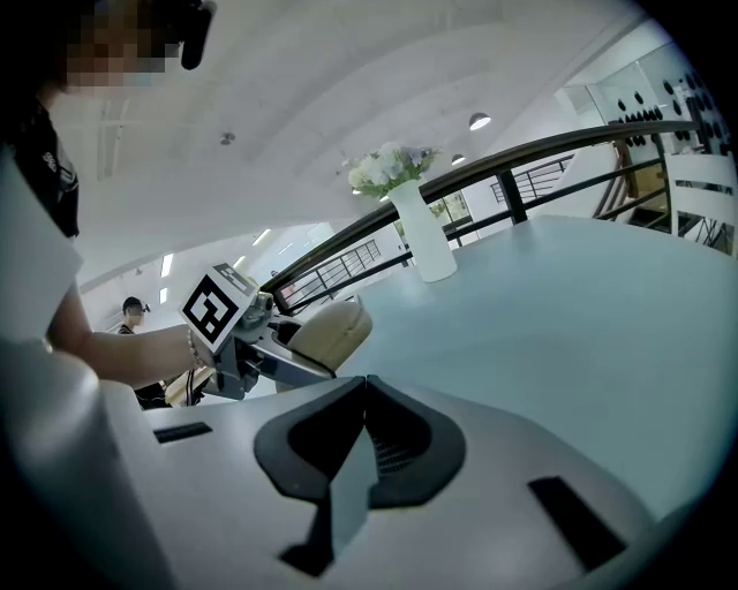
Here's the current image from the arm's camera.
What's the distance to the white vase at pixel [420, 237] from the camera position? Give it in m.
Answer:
Estimated at 0.388 m.
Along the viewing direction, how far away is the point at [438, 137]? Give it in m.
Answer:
Close to 3.590 m.
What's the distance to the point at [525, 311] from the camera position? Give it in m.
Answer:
Roughly 0.176 m.
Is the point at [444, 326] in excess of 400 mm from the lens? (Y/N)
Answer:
N
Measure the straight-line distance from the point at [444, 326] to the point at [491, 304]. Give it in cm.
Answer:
approx 7.8 cm
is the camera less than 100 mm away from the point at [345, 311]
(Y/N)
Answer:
N
